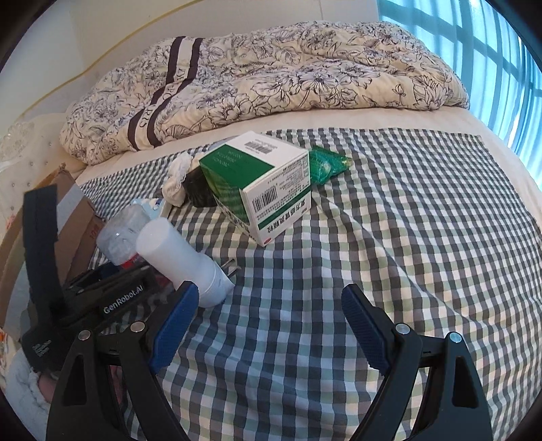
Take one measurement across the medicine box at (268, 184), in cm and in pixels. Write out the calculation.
Real size ≈ 11.5 cm
Opposite edges: (230, 139), (298, 219)
Apparent size = √((298 − 230)² + (219 − 139)²) = 105 px
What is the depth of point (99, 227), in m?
0.29
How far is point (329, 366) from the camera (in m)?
0.13
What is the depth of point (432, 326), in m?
0.12
